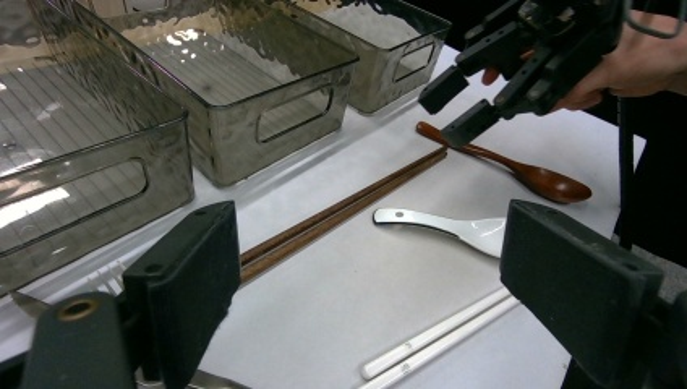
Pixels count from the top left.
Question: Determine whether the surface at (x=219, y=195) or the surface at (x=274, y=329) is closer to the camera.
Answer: The surface at (x=274, y=329)

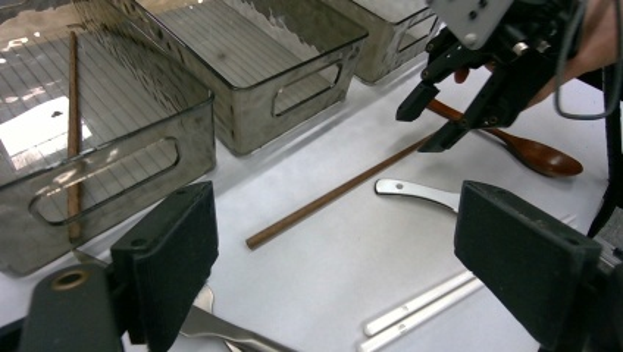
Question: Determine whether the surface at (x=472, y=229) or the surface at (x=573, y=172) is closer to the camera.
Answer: The surface at (x=472, y=229)

